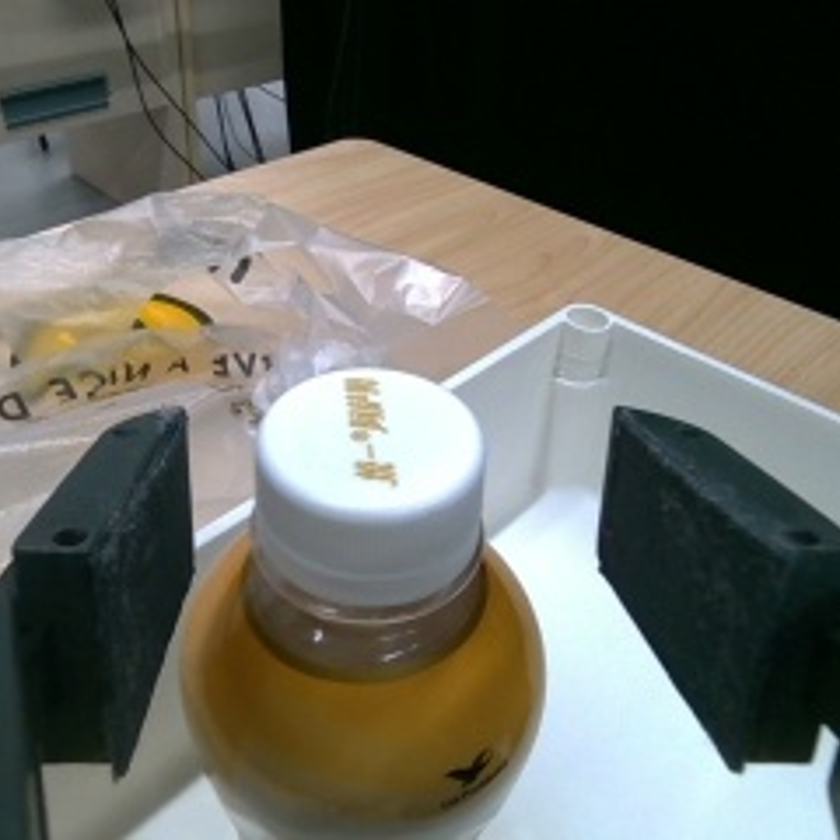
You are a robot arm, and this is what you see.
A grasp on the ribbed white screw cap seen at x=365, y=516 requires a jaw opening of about 1.0 inches.
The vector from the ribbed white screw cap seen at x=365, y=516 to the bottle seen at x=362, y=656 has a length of 0.9 inches.
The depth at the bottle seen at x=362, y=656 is 4.0 inches.
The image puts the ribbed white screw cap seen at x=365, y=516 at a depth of 3.5 inches.
